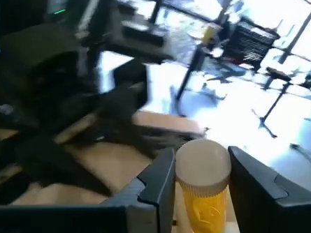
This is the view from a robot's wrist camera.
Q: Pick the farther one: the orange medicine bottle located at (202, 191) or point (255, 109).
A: point (255, 109)
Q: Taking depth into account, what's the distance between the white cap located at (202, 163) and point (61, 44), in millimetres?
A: about 153 mm
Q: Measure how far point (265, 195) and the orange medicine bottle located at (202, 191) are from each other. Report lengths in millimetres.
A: about 33 mm
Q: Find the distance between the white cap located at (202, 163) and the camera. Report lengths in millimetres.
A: about 98 mm
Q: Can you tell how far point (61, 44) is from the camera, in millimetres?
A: about 189 mm
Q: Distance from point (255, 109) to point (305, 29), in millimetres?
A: about 1667 mm
